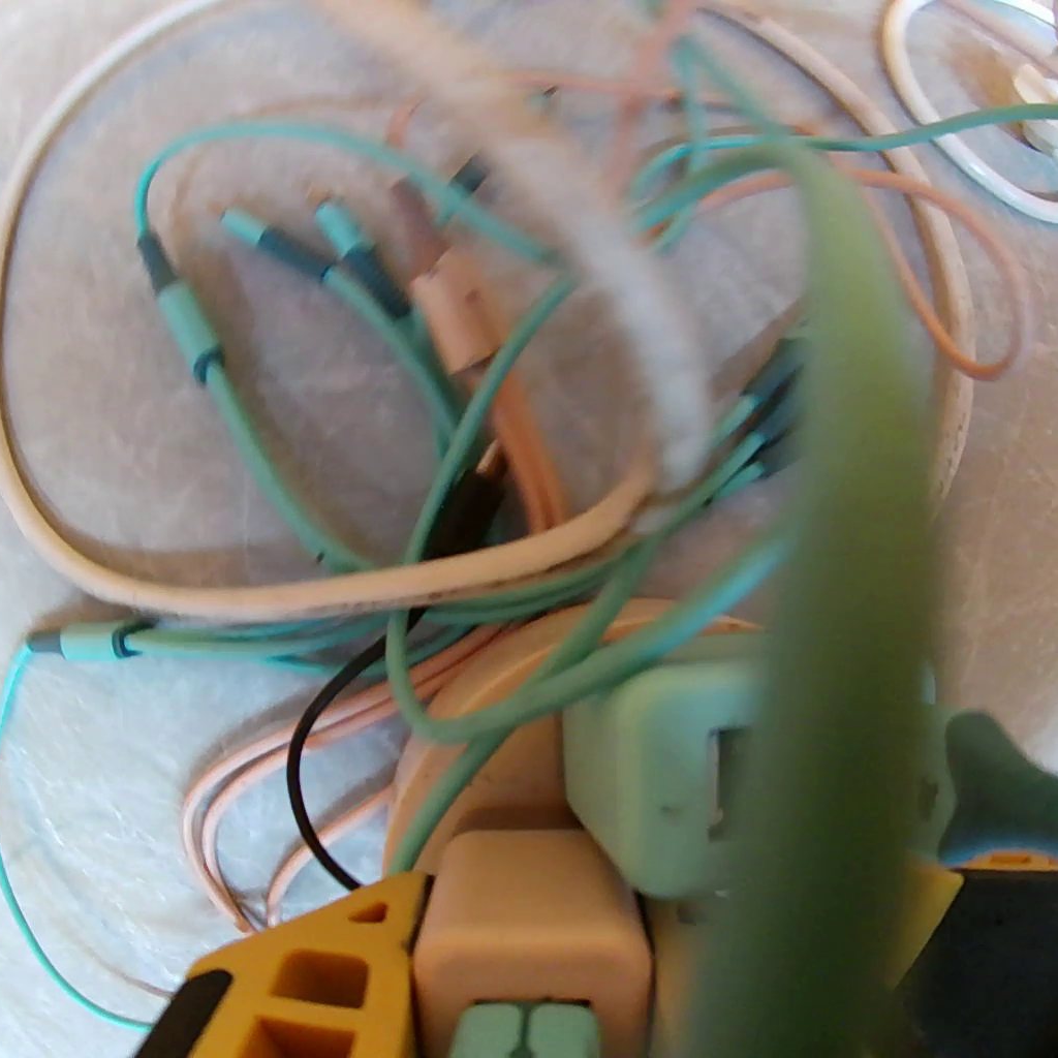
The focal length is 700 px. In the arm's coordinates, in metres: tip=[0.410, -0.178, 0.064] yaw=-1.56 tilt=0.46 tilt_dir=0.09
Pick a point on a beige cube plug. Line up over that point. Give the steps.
Beige cube plug: at (531, 930)
Spot straight below the gripper: (477, 874)
Error right in the picture: about 0.007 m
Error up in the picture: about 0.008 m, after correcting for the viewing angle (in raw pixels, the point is below the landing spot)
Picture right, in the arm's axes = (cos(yaw), sin(yaw)) = (cos(-1.56), sin(-1.56)) = (0.011, -1.000)
Picture up, in the arm's axes = (-sin(yaw), cos(yaw)) = (1.000, 0.011)
Move = error right * picture right + error up * picture up = 0.007 * (0.011, -1.000) + 0.008 * (1.000, 0.011) = (0.008, -0.007) m
Goal = tip + move = (0.410, -0.178) + (0.008, -0.007) = (0.418, -0.185) m
Length of the move = sqrt(0.008^2 + (-0.007)^2) = 0.011 m
Lined up already (within 0.02 m)? 0.011 < 0.02, so yes
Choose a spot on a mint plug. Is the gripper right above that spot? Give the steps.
Mint plug: at (659, 776)
Spot straight below the gripper: (477, 874)
Error right in the picture: about 0.019 m
Error up in the picture: about 0.024 m
Picture right, in the arm's axes = (cos(yaw), sin(yaw)) = (cos(-1.56), sin(-1.56)) = (0.011, -1.000)
Picture up, in the arm's axes = (-sin(yaw), cos(yaw)) = (1.000, 0.011)
Move = error right * picture right + error up * picture up = 0.019 * (0.011, -1.000) + 0.024 * (1.000, 0.011) = (0.024, -0.019) m
Goal = tip + move = (0.410, -0.178) + (0.024, -0.019) = (0.434, -0.197) m
Length of the move = sqrt(0.024^2 + (-0.019)^2) = 0.031 m
Lined up (within 0.02 m)? 0.031 >= 0.02, so no
